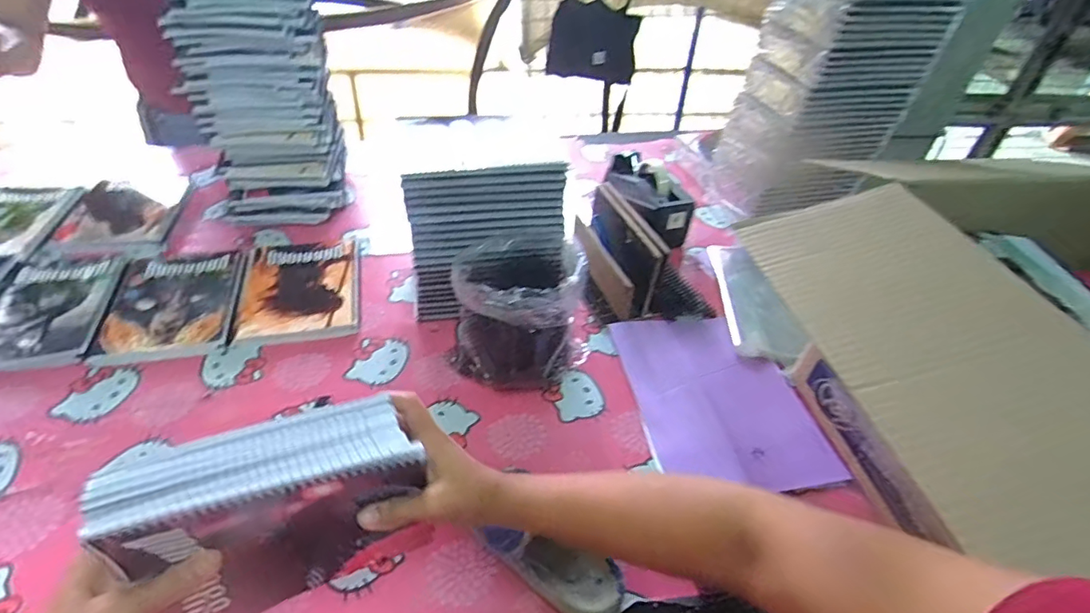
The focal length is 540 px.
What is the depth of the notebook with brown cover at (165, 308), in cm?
73.6
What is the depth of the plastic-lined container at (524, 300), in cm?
67.7
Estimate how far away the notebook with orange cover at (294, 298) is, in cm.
77.7
